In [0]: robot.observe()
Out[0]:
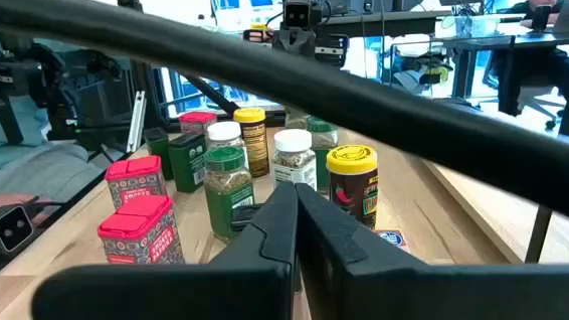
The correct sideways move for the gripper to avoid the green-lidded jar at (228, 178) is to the right.
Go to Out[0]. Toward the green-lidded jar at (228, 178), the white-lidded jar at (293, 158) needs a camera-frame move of 72 mm left, 20 mm down and 31 mm back.
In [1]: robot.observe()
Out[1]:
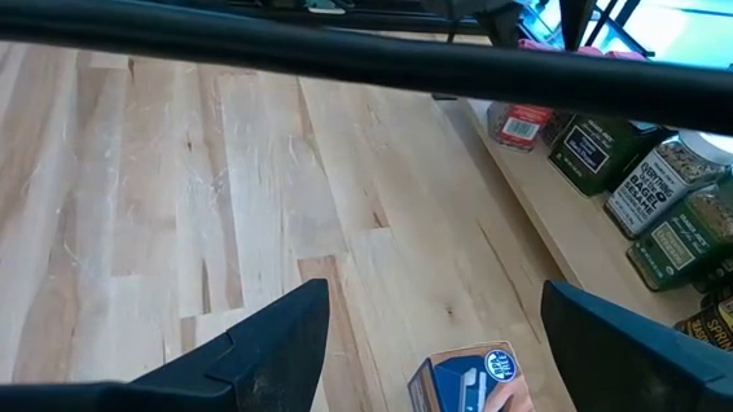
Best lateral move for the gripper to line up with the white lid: right.
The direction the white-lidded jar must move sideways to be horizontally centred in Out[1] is left.
